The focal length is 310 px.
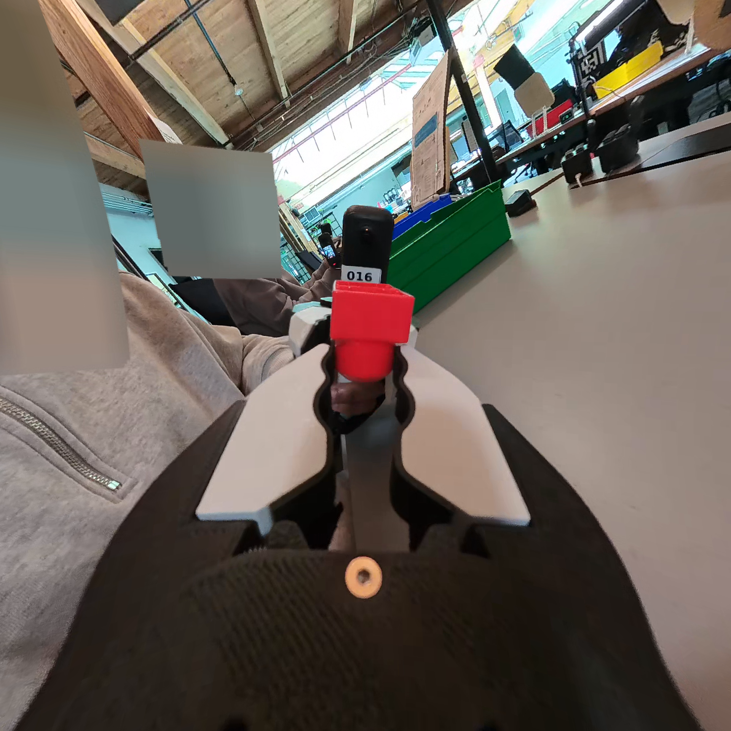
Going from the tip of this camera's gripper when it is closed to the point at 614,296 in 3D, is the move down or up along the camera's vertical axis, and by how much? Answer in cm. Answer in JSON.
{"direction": "up", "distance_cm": 5.5}

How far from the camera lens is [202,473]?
0.235 ft

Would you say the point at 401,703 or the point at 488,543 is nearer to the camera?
the point at 401,703

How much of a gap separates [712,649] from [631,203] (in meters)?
0.514

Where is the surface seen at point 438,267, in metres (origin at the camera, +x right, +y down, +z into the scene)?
(0.123, -0.167, 0.521)

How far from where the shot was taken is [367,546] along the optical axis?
201mm

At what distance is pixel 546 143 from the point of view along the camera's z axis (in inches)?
93.38

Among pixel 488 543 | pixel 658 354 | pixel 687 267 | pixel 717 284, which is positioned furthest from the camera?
pixel 687 267

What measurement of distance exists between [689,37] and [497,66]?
4.074 ft

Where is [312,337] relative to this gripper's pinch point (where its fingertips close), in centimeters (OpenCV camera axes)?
(-3.1, -0.9, 3.3)

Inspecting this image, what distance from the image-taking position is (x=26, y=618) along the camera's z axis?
0.437ft

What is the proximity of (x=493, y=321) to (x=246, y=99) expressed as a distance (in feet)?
21.298

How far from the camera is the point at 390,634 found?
44 millimetres

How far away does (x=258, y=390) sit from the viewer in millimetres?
99

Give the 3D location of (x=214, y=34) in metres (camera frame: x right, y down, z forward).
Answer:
(-1.716, -3.759, 3.478)

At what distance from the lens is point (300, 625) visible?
0.045 meters

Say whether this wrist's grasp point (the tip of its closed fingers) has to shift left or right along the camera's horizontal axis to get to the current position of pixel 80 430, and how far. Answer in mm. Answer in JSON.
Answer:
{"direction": "left", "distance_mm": 189}

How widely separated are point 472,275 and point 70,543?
1.841 ft

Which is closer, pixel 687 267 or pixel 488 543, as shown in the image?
pixel 488 543

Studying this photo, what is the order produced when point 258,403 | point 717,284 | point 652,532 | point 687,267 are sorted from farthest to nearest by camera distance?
point 687,267 → point 717,284 → point 652,532 → point 258,403

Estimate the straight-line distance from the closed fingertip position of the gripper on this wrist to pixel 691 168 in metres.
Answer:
0.560

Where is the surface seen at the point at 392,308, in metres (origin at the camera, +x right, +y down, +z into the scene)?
(0.010, -0.022, 0.119)

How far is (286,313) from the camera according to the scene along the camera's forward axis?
111.0cm

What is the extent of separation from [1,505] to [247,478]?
6.85 inches

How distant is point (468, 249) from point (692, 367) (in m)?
0.414

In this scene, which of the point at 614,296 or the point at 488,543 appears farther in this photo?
the point at 614,296

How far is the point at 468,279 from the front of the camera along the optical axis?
1.725 feet
